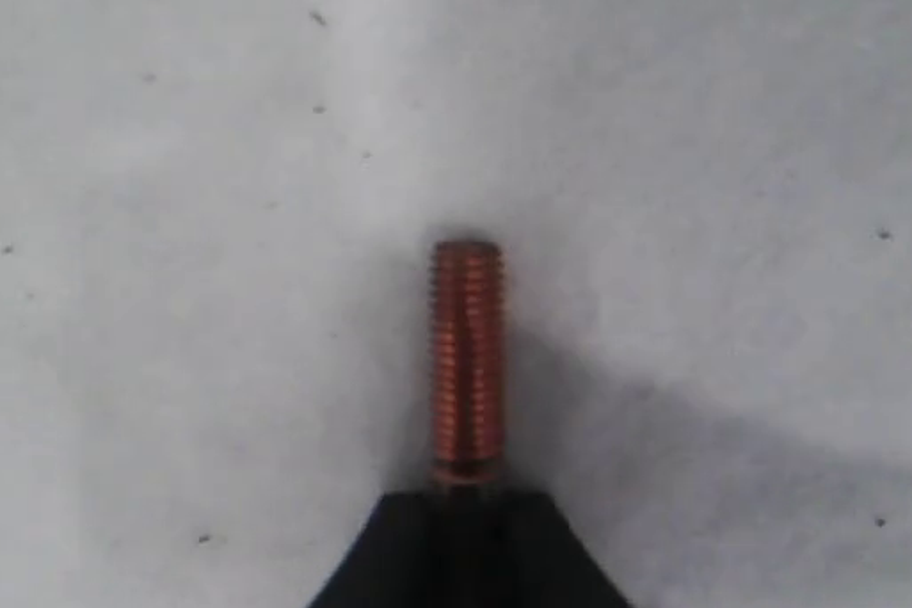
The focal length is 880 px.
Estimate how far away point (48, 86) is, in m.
0.111
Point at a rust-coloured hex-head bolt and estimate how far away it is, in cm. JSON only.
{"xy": [468, 280], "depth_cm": 10.7}
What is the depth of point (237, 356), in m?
0.118
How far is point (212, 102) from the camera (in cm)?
11.0
